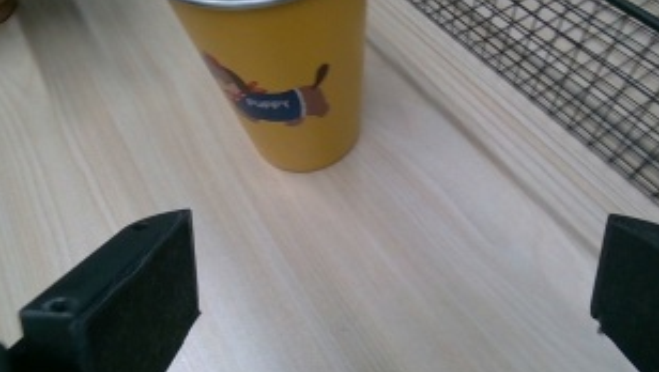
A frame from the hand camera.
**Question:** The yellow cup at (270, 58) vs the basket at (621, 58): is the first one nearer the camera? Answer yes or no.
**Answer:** Yes.

